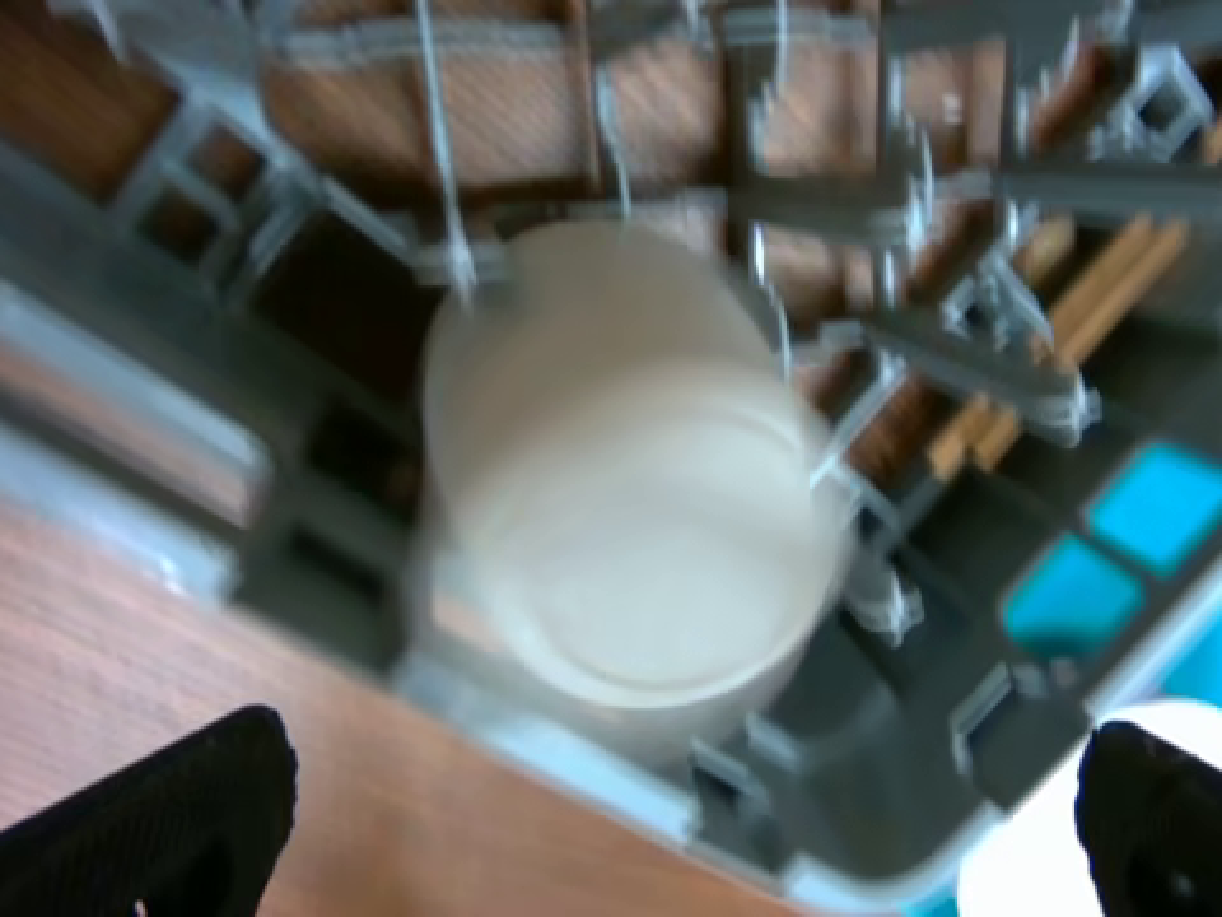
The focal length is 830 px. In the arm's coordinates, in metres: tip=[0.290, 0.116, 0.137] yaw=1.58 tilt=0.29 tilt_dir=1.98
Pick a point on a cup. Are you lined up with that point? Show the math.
Cup: pixel (625, 497)
Where the gripper would land: (614, 583)
Gap right in the image ≈ 0.003 m
Gap up in the image ≈ 0.013 m
Image right, in the arm's axes = (cos(yaw), sin(yaw)) = (cos(1.58), sin(1.58)) = (-0.009, 1.000)
Image up, in the arm's axes = (-sin(yaw), cos(yaw)) = (-1.000, -0.009)
Move = gap right × image right + gap up × image up = 0.003 × (-0.009, 1.000) + 0.013 × (-1.000, -0.009) = (-0.013, 0.003) m
Goal = tip + move = (0.290, 0.116) + (-0.013, 0.003) = (0.277, 0.119) m
Distance to move = √((-0.013)² + 0.003²) = 0.013 m
Lined up (within 0.02 m)? 0.013 < 0.02, so yes
